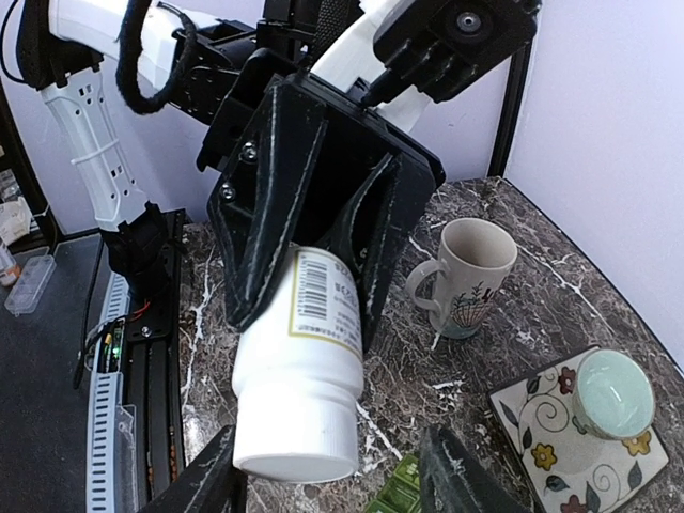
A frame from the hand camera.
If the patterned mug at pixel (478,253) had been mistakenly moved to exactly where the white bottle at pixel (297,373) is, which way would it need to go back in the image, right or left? Right
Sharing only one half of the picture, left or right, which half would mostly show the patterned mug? Right
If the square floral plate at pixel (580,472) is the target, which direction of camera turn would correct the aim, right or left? Right
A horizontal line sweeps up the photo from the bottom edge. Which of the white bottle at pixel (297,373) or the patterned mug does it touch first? The white bottle
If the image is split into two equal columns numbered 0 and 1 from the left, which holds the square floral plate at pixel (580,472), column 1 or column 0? Column 1
